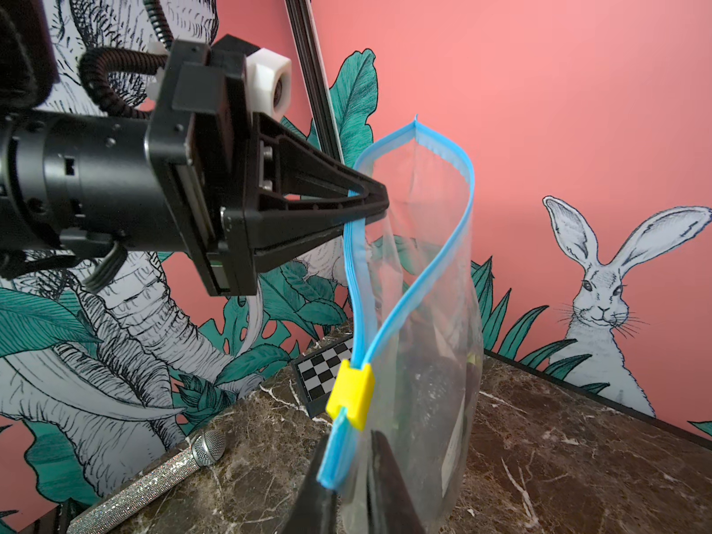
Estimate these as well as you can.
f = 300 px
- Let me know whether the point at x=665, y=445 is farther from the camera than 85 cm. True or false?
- false
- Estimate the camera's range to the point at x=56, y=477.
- That's 49.4 cm.
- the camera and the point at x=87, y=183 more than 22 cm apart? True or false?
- false
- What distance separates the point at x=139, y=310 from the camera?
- About 53.5 cm from the camera.
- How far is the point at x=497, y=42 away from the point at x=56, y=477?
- 95.4 cm or so.
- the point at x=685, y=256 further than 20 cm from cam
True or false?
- true
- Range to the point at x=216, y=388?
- Around 64.9 cm.
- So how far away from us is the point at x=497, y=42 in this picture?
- Somewhere near 42.7 cm.
